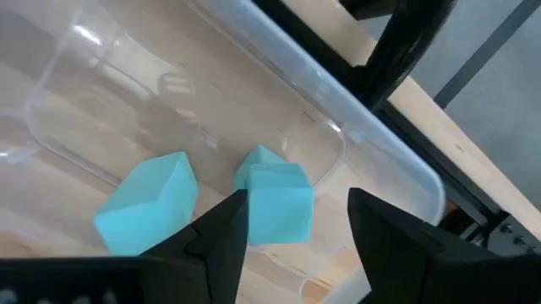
1. Compared with the teal block at 262,155, does the blue block at 145,212 need the focus ring turned more toward infinity? Return JSON.
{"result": "no"}
2. In a swap of the blue block at 145,212 and the teal block at 262,155, is the teal block at 262,155's trip across the image toward the left or right? Return JSON.
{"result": "left"}
3. If a caption for this image read 'the teal block at 262,155 is on the left, the blue block at 145,212 is on the right', would the caption contain an error? Return JSON.
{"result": "yes"}
4. A rangefinder aimed at the blue block at 145,212 accidentally measured the teal block at 262,155 instead. Is the resulting reading for the blue block at 145,212 too low or too high? Return JSON.
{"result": "too high"}
